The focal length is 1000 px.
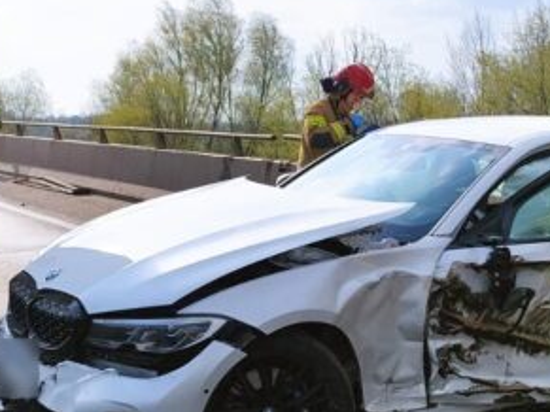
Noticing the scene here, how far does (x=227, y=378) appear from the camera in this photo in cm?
364

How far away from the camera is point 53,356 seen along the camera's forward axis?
381cm

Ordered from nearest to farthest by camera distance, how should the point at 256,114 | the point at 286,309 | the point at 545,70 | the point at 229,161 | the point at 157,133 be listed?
the point at 286,309
the point at 229,161
the point at 157,133
the point at 545,70
the point at 256,114

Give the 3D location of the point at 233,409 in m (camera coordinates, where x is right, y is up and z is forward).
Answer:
(-0.15, -0.75, 3.70)

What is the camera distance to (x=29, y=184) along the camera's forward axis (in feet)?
56.9

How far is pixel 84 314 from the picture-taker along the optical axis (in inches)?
147

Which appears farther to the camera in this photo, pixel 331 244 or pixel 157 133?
pixel 157 133

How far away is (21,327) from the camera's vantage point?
4141 mm

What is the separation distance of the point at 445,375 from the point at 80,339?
146 centimetres

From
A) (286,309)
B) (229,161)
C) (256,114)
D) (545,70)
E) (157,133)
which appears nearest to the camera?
(286,309)

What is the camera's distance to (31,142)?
20236 millimetres

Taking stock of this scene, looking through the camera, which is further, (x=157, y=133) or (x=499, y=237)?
(x=157, y=133)

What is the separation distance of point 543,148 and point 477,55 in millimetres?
25184

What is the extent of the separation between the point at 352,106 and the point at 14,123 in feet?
52.7

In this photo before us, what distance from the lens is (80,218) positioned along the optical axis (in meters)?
12.5

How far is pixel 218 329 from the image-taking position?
360cm

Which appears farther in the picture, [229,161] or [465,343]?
[229,161]

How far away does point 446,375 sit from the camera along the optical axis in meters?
4.05

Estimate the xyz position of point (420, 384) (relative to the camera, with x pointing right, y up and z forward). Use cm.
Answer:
(58, -71, 400)

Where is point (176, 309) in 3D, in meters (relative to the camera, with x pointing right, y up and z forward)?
(-0.36, -0.37, 3.63)

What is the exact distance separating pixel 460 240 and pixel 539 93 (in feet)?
80.6

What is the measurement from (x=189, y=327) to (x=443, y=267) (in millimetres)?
1105

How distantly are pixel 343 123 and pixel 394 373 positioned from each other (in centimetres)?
372
